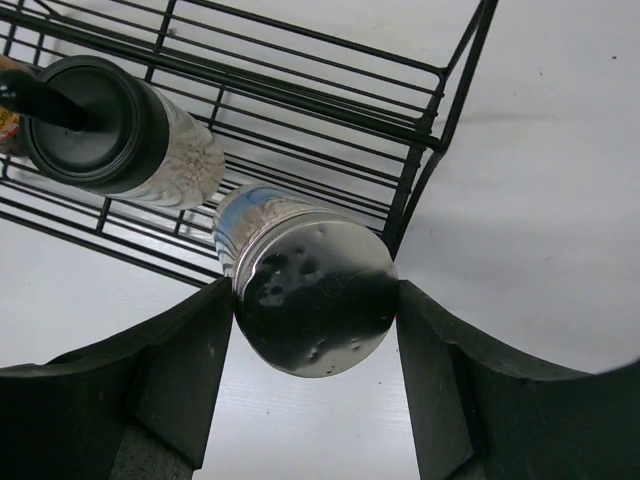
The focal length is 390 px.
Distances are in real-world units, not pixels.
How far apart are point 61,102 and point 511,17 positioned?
16.60 inches

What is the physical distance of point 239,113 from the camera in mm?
424

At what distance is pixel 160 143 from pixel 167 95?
278 millimetres

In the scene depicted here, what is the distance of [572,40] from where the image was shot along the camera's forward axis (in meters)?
0.397

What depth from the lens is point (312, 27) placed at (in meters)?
0.418

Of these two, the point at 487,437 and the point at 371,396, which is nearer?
the point at 487,437

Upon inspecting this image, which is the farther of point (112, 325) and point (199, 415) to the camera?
point (112, 325)

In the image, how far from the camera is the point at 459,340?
0.284 ft

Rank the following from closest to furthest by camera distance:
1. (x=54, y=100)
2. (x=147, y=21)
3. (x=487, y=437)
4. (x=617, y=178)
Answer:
(x=487, y=437) → (x=54, y=100) → (x=617, y=178) → (x=147, y=21)

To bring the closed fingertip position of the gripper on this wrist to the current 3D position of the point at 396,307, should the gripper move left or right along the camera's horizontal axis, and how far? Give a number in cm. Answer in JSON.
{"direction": "right", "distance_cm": 3.0}

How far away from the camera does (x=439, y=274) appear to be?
1.344 ft

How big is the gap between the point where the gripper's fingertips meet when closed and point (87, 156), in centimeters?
12.1

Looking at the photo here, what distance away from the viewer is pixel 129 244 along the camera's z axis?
0.419 metres

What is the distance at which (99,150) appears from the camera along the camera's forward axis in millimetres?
177

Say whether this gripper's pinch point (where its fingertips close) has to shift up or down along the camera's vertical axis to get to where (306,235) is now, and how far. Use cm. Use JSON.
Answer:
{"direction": "up", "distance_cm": 2.0}

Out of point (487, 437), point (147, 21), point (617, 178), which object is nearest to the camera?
point (487, 437)

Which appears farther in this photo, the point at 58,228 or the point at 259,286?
the point at 58,228

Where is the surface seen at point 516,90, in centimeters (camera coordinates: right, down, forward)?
(19.4, -15.1, 40.2)

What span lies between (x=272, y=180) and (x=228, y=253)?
255 millimetres

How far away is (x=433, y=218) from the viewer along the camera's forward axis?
0.410 meters

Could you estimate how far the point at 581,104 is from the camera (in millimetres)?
397

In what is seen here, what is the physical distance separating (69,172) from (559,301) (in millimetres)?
431

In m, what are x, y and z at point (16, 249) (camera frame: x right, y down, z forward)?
(-0.361, 0.014, 0.448)

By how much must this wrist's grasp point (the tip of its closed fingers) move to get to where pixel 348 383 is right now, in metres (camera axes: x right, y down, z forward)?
(0.027, 0.137, 0.269)

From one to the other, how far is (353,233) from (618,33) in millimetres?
436

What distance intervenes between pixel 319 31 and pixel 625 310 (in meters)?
0.430

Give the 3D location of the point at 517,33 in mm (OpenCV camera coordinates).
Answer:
(195, -211, 402)
